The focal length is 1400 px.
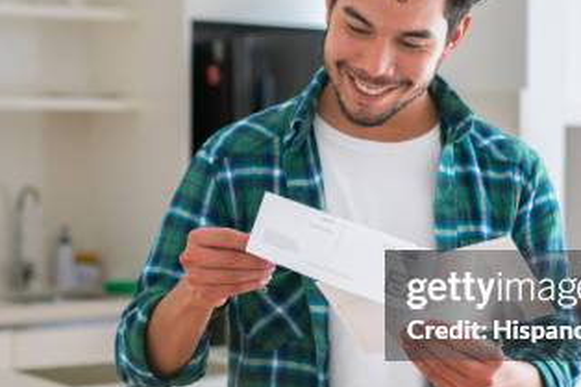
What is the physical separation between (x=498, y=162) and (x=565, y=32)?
1929 millimetres

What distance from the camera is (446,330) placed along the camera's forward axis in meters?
1.60

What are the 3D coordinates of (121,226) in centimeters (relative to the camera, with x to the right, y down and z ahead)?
(-61, 12, 504)

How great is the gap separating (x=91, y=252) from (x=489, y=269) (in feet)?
11.9

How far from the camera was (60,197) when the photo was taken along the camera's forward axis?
518 centimetres

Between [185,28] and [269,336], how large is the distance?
299 cm

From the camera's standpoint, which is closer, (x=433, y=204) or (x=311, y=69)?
(x=433, y=204)

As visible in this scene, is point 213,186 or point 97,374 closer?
point 213,186

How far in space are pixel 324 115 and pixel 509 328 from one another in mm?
370

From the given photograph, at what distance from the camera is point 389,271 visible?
158 centimetres

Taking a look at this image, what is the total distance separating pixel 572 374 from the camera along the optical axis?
5.97 feet

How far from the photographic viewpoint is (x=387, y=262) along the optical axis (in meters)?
1.58

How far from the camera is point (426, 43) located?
5.64 ft

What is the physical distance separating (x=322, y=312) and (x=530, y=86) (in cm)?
200

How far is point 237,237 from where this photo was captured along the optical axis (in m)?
1.58

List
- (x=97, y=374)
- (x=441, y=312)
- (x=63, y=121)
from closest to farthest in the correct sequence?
(x=441, y=312) → (x=97, y=374) → (x=63, y=121)

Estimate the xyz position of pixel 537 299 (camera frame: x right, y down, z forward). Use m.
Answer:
(0.32, 0.14, 1.81)

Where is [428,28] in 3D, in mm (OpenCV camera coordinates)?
(169, -202, 1714)

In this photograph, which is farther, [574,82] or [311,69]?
[311,69]

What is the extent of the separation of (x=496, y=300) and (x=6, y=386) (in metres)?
1.72

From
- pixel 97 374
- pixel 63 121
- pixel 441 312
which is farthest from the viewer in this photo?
pixel 63 121

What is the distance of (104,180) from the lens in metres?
5.15

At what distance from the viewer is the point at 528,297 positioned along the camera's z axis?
5.91 feet
